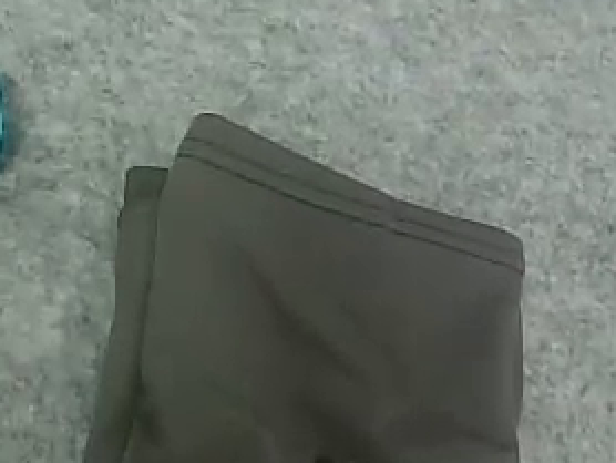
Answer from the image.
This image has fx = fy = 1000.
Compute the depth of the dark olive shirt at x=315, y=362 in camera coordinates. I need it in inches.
Approx. 14.4 inches.
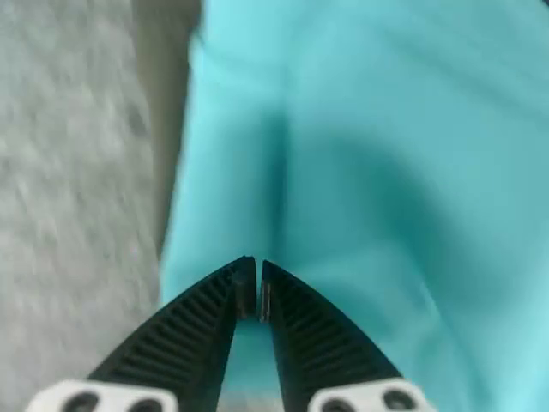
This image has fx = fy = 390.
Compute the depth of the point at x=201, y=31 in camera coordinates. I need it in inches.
Approx. 5.1 inches.
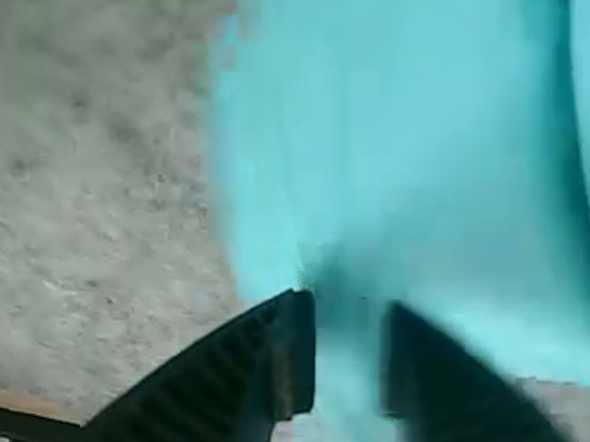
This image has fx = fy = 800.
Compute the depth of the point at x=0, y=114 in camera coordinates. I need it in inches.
Approx. 6.5 inches.
